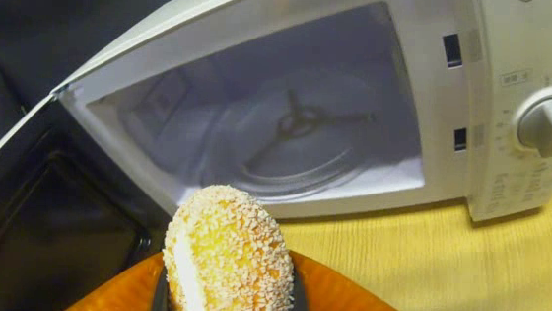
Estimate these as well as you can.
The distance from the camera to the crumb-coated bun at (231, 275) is 10.5 centimeters.
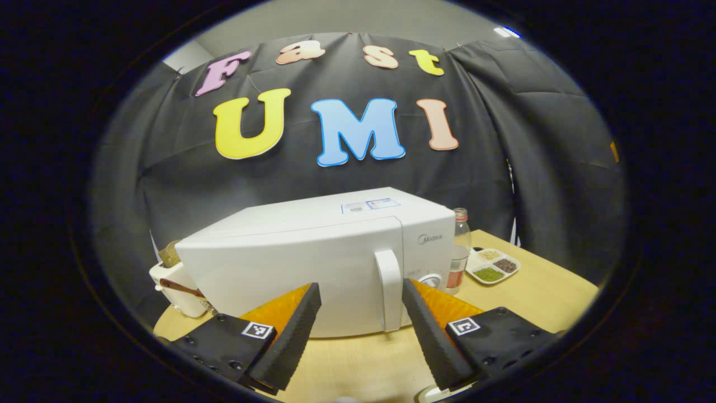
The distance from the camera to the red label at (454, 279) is 32.3 centimeters.
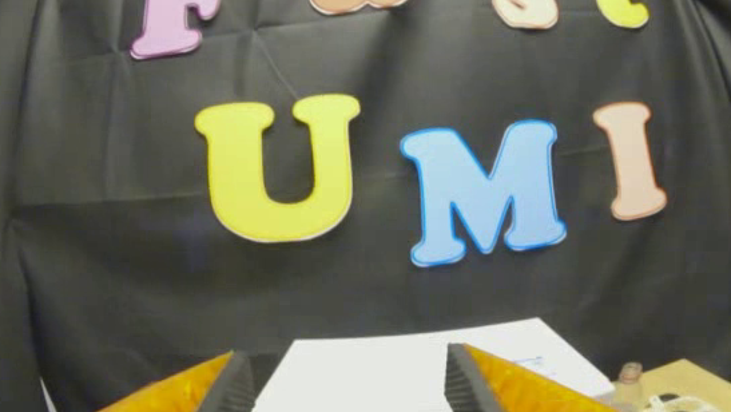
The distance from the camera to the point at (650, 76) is 93.9 centimeters.
